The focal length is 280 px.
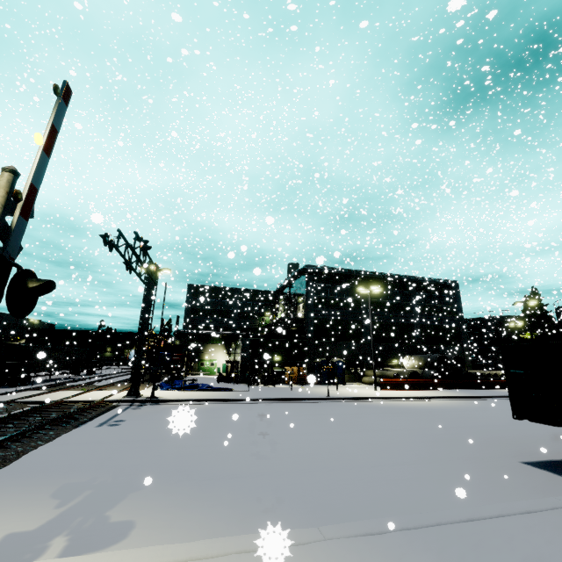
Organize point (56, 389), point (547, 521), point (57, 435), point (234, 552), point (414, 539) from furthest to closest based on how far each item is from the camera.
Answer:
point (56, 389) > point (57, 435) > point (547, 521) > point (414, 539) > point (234, 552)

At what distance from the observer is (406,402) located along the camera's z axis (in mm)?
20641

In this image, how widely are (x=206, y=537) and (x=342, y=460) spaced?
491 cm

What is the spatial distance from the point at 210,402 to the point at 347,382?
21872 mm

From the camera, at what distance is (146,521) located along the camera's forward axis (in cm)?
498

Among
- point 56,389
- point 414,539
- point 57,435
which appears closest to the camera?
point 414,539

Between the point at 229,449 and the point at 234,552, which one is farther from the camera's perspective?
the point at 229,449

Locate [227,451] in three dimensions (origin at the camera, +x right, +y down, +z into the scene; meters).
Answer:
(-1.67, 5.37, 8.84)

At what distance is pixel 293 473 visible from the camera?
7223 millimetres

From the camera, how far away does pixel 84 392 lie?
1966 cm

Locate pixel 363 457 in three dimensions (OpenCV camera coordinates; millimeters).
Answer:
(2490, 5367, 8523)

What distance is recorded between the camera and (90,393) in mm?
19547

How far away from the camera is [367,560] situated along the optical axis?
3701mm

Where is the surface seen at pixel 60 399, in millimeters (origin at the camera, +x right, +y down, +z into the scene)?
(-12563, 6768, 15984)

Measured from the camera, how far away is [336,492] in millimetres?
6250

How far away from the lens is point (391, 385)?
1046 inches

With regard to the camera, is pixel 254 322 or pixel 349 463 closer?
pixel 349 463

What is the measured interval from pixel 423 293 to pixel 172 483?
4235 centimetres

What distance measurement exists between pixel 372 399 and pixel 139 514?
62.8 feet

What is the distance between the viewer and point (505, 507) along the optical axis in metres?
5.10

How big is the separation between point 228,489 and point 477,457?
7.85 metres

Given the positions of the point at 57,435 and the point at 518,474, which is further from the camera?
the point at 57,435

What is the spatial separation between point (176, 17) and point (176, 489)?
9.27 metres
